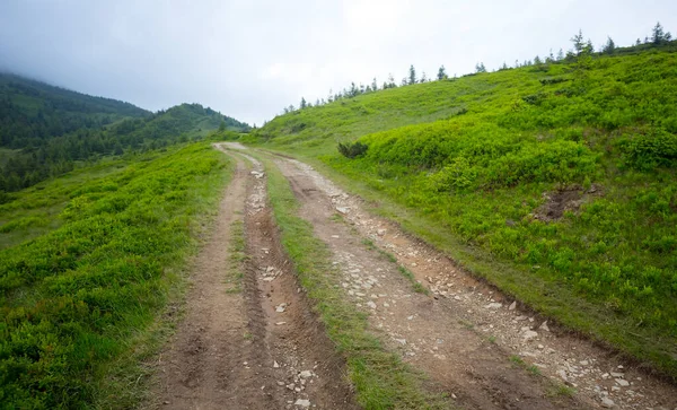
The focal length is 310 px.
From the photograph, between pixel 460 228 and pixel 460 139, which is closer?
pixel 460 228

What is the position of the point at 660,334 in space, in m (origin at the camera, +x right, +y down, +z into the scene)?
(6.87, 2.77, 6.69)

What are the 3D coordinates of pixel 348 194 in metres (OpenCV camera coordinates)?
(0.60, -0.63, 19.59)

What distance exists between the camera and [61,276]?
9203mm

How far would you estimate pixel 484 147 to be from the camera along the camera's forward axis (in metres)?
18.4

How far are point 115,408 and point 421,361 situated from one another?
219 inches

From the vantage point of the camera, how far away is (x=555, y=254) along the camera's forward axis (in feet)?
32.1

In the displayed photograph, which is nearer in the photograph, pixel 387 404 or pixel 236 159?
pixel 387 404

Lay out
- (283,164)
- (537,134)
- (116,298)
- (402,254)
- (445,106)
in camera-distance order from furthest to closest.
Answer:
(445,106) → (283,164) → (537,134) → (402,254) → (116,298)

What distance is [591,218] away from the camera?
35.2 ft

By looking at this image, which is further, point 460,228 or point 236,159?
point 236,159

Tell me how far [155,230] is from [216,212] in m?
3.62

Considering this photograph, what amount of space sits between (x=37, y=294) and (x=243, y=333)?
637cm

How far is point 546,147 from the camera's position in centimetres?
1568

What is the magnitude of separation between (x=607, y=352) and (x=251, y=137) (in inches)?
2938

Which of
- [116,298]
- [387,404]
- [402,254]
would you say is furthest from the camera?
[402,254]

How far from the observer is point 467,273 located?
33.1ft

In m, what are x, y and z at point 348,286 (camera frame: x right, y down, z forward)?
(0.28, 2.37, 9.15)

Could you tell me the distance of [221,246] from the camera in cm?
1180

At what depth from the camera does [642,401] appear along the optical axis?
561 cm

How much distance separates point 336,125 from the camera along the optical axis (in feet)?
182

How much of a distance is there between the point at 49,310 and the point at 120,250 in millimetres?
3645

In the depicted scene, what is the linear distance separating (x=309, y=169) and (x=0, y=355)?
23.7 metres
